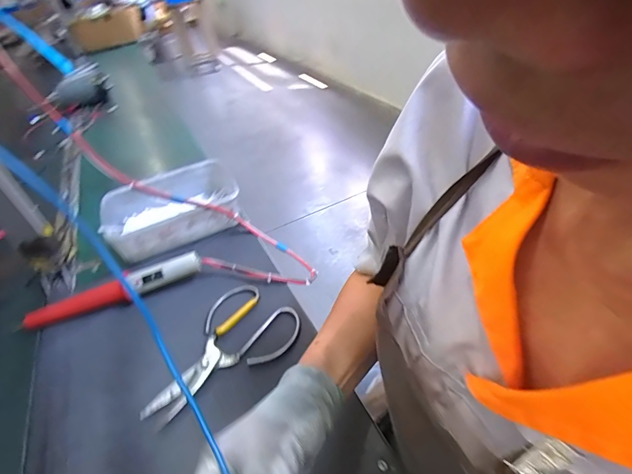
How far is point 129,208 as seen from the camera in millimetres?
649

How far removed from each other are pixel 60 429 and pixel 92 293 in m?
0.180

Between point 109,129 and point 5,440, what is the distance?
1.112 m

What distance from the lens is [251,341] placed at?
437 millimetres

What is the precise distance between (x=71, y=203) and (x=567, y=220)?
867 millimetres

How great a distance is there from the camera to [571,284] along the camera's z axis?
0.530 feet

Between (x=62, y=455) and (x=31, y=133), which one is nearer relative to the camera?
(x=62, y=455)

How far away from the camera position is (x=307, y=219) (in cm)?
177.2

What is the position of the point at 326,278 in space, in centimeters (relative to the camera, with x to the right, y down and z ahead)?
(3.9, 17.1, 148.0)

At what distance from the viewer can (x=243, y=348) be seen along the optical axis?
43.1 centimetres

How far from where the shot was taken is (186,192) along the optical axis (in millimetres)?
675

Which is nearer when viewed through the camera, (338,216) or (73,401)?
(73,401)

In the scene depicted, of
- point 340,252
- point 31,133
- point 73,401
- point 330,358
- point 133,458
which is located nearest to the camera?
point 330,358

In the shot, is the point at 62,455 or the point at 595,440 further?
the point at 62,455

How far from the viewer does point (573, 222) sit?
0.155 m

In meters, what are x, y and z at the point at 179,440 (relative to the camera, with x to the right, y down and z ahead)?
(-0.139, 0.208, 0.354)

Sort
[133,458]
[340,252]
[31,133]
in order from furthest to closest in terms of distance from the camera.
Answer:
[340,252] > [31,133] > [133,458]

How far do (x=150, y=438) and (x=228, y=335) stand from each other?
13.5 cm

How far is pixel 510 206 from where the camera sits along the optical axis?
178 mm

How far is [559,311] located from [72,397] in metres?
0.489

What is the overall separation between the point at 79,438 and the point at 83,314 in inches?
7.14

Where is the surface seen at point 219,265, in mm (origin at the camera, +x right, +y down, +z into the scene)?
(-144, 43, 520)

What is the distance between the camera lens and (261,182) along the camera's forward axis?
2.087 metres
